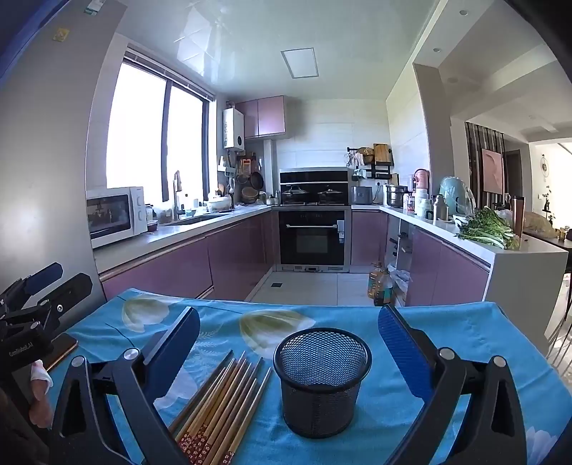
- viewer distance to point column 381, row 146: 100.8 inches
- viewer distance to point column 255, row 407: 8.4 inches
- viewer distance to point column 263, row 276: 95.3 inches
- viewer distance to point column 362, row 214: 92.6 inches
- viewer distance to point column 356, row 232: 95.5 inches
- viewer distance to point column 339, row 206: 94.5 inches
